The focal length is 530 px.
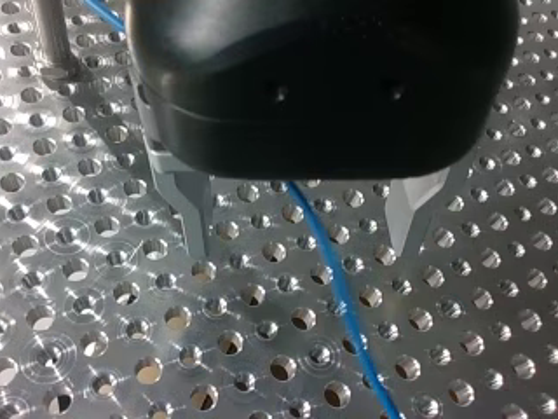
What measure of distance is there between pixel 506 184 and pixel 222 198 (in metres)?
0.129

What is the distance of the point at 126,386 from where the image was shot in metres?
0.167

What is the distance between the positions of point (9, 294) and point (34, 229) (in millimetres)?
26

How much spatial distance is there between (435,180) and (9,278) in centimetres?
14.2

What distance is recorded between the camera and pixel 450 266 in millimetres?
214

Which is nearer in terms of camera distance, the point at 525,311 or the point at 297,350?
the point at 297,350

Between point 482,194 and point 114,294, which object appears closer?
point 114,294

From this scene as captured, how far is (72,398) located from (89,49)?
15.5 cm

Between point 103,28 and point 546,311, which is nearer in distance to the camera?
point 546,311

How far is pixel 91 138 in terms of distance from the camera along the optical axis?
8.49 inches

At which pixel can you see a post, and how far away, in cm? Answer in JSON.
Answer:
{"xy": [49, 34], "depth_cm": 21.2}

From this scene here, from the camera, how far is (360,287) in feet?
0.661

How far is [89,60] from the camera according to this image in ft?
0.785

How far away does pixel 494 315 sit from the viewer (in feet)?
0.675

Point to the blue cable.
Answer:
[339, 295]

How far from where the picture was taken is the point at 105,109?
22.6cm

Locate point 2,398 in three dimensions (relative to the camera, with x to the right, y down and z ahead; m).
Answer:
(-0.084, 0.058, 0.158)

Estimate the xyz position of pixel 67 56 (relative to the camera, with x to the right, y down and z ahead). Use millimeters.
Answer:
(-90, -64, 224)

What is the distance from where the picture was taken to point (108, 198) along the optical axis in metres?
0.202
